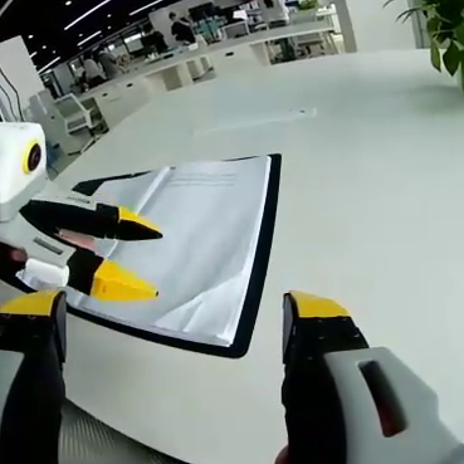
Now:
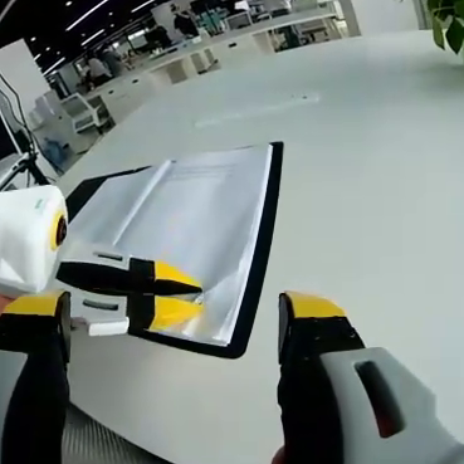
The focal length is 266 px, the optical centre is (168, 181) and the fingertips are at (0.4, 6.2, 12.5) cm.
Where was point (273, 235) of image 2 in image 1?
[272, 242]
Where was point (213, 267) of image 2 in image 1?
[213, 270]
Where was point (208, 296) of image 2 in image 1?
[208, 297]
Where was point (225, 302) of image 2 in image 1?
[227, 304]
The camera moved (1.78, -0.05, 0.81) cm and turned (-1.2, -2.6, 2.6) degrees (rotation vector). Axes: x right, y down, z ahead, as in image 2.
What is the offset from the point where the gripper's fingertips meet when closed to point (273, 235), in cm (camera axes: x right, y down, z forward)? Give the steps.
In image 1: (272, 242)
Lens distortion: small
Corrected for the turn = (272, 242) rotated by (1.2, 2.6, -2.6) degrees = (288, 232)
Shift in x = 288 - 273 = 15 px
Pixels from centre = 288 - 168 = 120 px
Depth = (focal length × move right - pixels from centre × move ahead) / shift = (266 × 1.78 - 120 × 0.81) / 15 = (473.48 - 97.2) / 15 = 376.28 / 15 = 25.1 cm
Right of the camera ≈ 10.6 cm
Down from the camera ≈ 5.5 cm
From the fingertips = (right, down, depth) - fingertips = (10.6, 5.5, 25.1) - (0.4, 6.2, 12.5) = (10.2, -0.7, 12.6) cm
Between the fingers? no
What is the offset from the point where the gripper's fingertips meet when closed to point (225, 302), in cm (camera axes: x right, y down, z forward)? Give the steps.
In image 1: (227, 304)
Lens distortion: large, but it mostly cancels out here
Corrected for the turn = (227, 304) rotated by (1.2, 2.6, -2.6) degrees = (245, 296)
Shift in x = 245 - 225 = 20 px
Pixels from centre = 245 - 168 = 77 px
Depth = (focal length × move right - pixels from centre × move ahead) / shift = (266 × 1.78 - 77 × 0.81) / 20 = (473.48 - 62.37) / 20 = 411.11 / 20 = 20.6 cm
Right of the camera ≈ 4.8 cm
Down from the camera ≈ 10.2 cm
From the fingertips = (right, down, depth) - fingertips = (4.8, 10.2, 20.6) - (0.4, 6.2, 12.5) = (4.4, 4.0, 8.1) cm
Between the fingers? no
